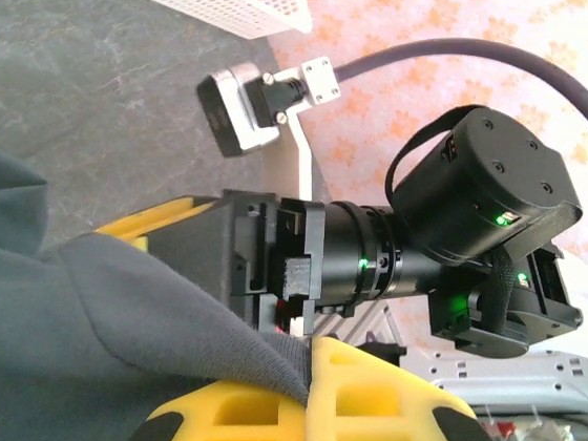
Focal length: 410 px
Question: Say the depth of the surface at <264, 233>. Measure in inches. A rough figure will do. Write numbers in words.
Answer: Seven inches

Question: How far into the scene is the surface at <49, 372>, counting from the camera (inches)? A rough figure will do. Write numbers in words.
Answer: Four inches

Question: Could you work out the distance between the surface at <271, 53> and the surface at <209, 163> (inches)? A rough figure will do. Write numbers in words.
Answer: Twelve inches

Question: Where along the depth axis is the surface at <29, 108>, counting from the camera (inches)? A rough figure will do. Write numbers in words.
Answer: Fourteen inches

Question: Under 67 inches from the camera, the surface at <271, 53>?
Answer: Yes

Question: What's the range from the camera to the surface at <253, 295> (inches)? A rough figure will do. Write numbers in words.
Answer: Seven inches

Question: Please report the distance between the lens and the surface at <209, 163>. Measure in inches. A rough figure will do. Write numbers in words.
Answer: Twenty-one inches

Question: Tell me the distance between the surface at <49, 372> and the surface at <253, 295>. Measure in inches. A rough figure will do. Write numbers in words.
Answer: Four inches

